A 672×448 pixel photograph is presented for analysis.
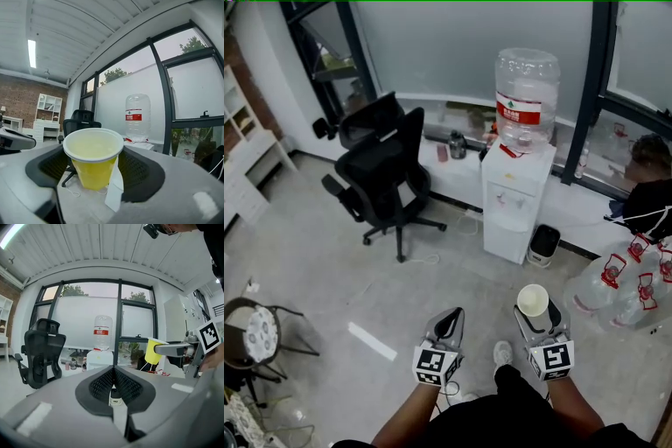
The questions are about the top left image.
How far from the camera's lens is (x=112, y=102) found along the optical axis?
167.3cm

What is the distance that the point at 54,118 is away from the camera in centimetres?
264.0

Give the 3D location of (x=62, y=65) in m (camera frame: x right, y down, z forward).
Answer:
(-1.595, -1.602, 1.981)

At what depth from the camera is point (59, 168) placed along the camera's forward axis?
0.055 m

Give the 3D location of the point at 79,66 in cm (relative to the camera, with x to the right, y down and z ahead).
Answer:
(-102.0, -155.0, 218.6)

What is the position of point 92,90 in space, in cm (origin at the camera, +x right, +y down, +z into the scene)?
(-58.5, -67.1, 225.7)

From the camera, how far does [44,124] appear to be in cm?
208.4

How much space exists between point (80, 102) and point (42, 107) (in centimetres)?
162.6

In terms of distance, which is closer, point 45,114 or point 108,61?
point 108,61

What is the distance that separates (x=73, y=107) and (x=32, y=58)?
1.978 meters

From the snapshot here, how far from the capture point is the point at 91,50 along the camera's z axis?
160.9cm

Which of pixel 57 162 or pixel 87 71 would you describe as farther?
pixel 87 71

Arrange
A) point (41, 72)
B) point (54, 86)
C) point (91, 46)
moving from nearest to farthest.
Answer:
1. point (91, 46)
2. point (41, 72)
3. point (54, 86)

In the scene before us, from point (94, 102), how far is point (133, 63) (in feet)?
4.314

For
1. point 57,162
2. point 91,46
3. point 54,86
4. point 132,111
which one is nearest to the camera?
point 57,162

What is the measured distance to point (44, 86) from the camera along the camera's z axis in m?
2.334

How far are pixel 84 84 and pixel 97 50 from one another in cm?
141.3

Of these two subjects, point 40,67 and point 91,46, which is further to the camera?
point 40,67

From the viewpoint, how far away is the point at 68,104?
9.184ft

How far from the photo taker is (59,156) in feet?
0.192

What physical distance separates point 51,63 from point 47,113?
198.4 cm

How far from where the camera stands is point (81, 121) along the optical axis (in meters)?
0.848

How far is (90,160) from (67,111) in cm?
330.9
